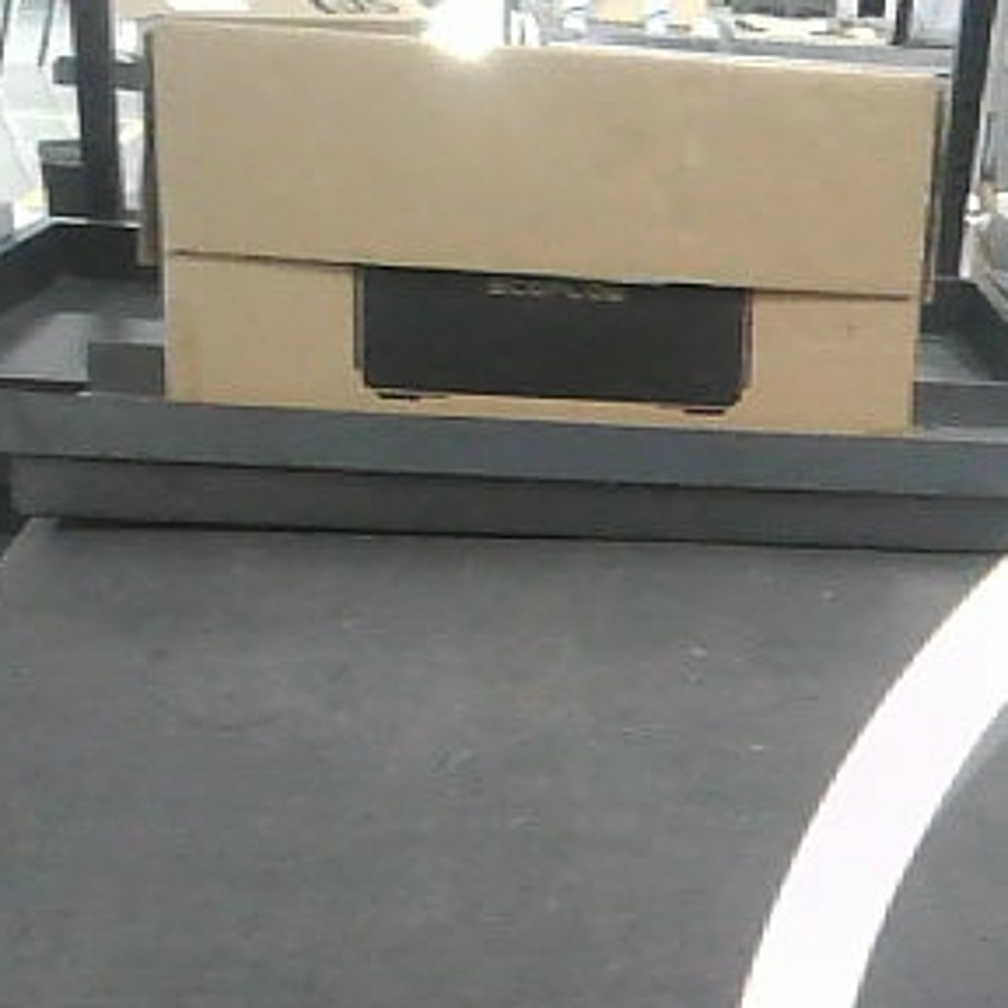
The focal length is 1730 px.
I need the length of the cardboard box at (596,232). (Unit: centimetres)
~44.9 centimetres.
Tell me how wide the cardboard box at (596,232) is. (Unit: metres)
~0.213 metres.
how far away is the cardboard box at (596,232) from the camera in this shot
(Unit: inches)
~41.2 inches.
